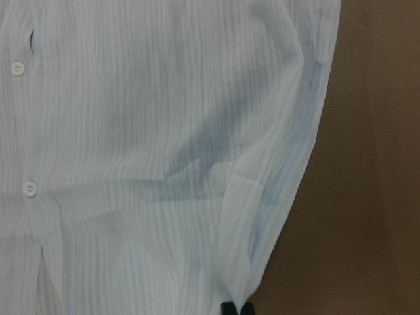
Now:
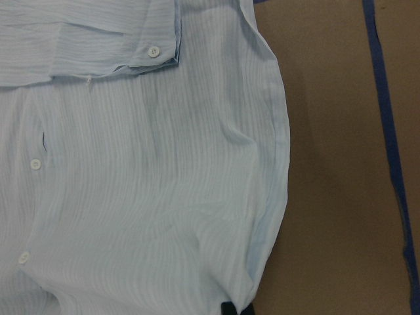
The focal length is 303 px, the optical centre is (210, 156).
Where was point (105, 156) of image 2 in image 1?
[111, 65]
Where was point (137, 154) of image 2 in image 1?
[152, 66]
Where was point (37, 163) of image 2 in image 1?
[20, 68]
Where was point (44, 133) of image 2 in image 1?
[33, 31]
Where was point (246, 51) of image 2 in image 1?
out of view
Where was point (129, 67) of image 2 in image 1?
out of view
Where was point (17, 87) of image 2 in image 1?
out of view
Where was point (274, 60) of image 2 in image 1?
out of view
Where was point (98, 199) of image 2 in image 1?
[95, 117]
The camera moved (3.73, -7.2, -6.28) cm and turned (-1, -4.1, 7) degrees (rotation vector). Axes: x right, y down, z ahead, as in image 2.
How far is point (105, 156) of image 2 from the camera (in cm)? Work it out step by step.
In image 1: (111, 65)
Lens distortion: small
Without the rotation = (111, 65) rotated by (1, 4.1, -7) degrees = (124, 73)
Parallax in y = 73 − 156 = -83 px
Pixels from centre = 73 − 156 = -83 px
Depth = (focal length × move down − pixels from centre × move ahead) ÷ parallax = (303 × (-7.2) − (-83) × (-6.28)) ÷ (-83) = (-2181.6 − 521.24) ÷ (-83) = -2702.84 ÷ (-83) = 32.6 cm
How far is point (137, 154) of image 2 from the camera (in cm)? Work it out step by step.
In image 1: (152, 66)
Lens distortion: small
Without the rotation = (152, 66) rotated by (1, 4.1, -7) degrees = (163, 68)
Parallax in y = 68 − 154 = -86 px
Pixels from centre = 68 − 156 = -88 px
Depth = (focal length × move down − pixels from centre × move ahead) ÷ parallax = (303 × (-7.2) − (-88) × (-6.28)) ÷ (-86) = (-2181.6 − 552.64) ÷ (-86) = -2734.24 ÷ (-86) = 31.8 cm
